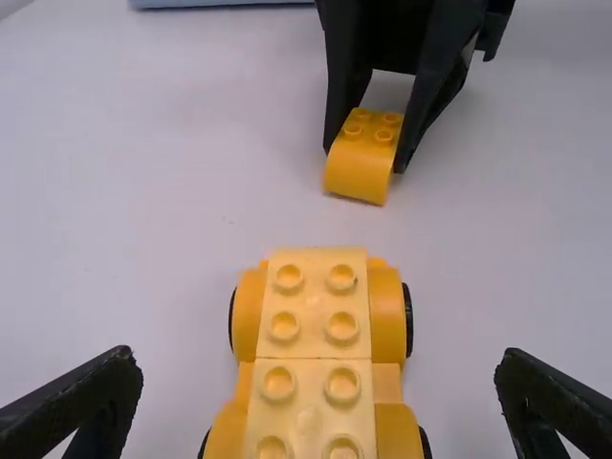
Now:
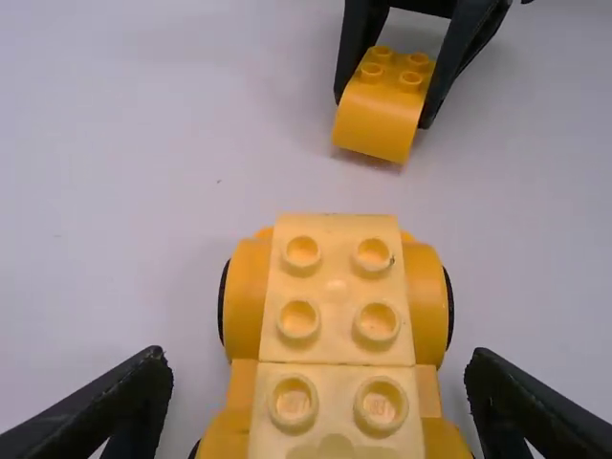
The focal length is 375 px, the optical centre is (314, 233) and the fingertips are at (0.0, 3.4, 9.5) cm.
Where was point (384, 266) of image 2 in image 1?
[350, 285]
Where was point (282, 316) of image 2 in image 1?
[273, 324]
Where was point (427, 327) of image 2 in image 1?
[387, 331]
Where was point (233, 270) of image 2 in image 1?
[240, 293]
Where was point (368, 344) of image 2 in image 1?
[335, 343]
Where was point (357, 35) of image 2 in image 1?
[340, 100]
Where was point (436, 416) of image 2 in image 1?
[399, 402]
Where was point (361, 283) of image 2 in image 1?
[332, 298]
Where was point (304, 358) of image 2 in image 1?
[288, 354]
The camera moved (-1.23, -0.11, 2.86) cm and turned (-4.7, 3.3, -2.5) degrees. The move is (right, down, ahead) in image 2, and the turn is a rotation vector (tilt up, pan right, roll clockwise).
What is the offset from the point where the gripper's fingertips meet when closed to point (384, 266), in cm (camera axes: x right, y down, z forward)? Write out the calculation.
Same point in image 1: (350, 285)
Lens distortion: small
Without the rotation = (350, 285) rotated by (4.7, -3.3, 2.5) degrees = (326, 255)
Parallax in x = 326 − 384 = -58 px
Pixels from centre = 326 − 314 = 12 px
Depth = (focal length × move right − pixels from centre × move ahead) ÷ parallax = (375 × (-1.23) − 12 × 2.86) ÷ (-58) = (-461.25 − 34.32) ÷ (-58) = -495.57 ÷ (-58) = 8.5 cm
Right of the camera = (x − centre x) × depth ÷ focal length = (384 − 314) × 8.5 ÷ 375 = 1.6 cm
Down from the camera = (y − centre y) × depth ÷ focal length = (266 − 233) × 8.5 ÷ 375 = 0.7 cm
From the fingertips = (right, down, depth) − fingertips = (1.6, 0.7, 8.5) − (0.0, 3.4, 9.5) = (1.6, -2.7, -1.0) cm
Between the fingers? no
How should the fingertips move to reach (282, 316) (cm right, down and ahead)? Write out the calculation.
Same point in image 1: (273, 324)
Lens distortion: small
Without the rotation = (273, 324) rotated by (4.7, -3.3, 2.5) degrees = (249, 290)
Parallax in x = 249 − 282 = -33 px
Pixels from centre = 249 − 314 = -65 px
Depth = (focal length × move right − pixels from centre × move ahead) ÷ parallax = (375 × (-1.23) − (-65) × 2.86) ÷ (-33) = (-461.25 − (-185.9)) ÷ (-33) = -275.35 ÷ (-33) = 8.3 cm
Right of the camera = (x − centre x) × depth ÷ focal length = (282 − 314) × 8.3 ÷ 375 = -0.7 cm
Down from the camera = (y − centre y) × depth ÷ focal length = (316 − 233) × 8.3 ÷ 375 = 1.8 cm
From the fingertips = (right, down, depth) − fingertips = (-0.7, 1.8, 8.3) − (0.0, 3.4, 9.5) = (-0.7, -1.6, -1.2) cm
Between the fingers? no
